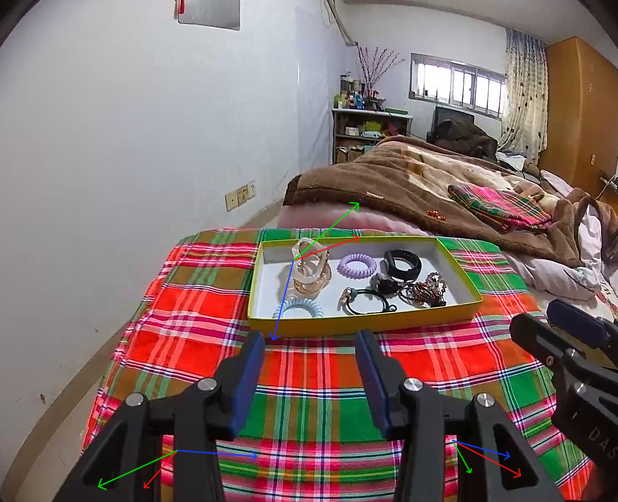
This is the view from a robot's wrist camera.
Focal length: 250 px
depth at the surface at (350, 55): 209.6 centimeters.
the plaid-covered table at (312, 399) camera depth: 20.0 centimeters.
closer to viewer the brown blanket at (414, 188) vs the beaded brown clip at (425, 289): The beaded brown clip.
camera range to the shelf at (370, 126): 221.4 centimeters.
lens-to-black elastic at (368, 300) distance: 30.4 centimeters.
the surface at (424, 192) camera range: 69.0 centimeters.
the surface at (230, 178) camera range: 120.3 centimeters.
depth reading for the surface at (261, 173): 143.3 centimeters.
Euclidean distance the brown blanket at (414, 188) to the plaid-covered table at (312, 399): 66.3 centimeters.
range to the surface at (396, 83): 209.7 centimeters.
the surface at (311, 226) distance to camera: 60.1 centimeters.
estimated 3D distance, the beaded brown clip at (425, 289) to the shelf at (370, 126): 233.2 centimeters.
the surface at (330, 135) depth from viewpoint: 223.2 centimeters.
